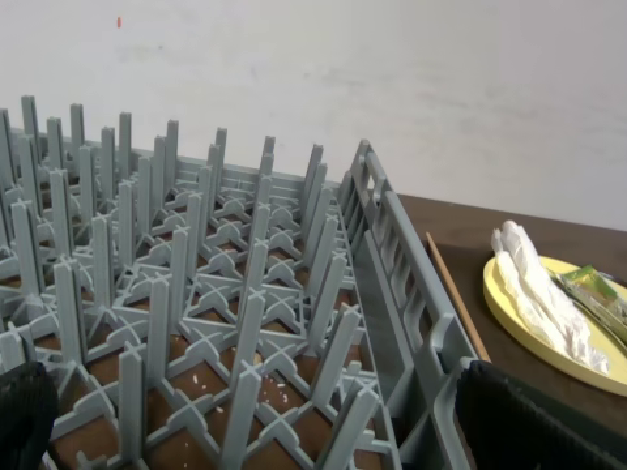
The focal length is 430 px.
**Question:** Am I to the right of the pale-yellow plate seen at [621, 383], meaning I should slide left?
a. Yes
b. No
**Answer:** b

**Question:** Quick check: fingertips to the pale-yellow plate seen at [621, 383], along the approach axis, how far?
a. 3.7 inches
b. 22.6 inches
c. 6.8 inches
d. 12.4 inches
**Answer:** c

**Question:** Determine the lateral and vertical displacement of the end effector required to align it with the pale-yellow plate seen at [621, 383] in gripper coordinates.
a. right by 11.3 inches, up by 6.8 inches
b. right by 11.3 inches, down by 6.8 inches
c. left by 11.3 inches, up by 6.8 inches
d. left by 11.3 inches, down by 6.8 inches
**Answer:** b

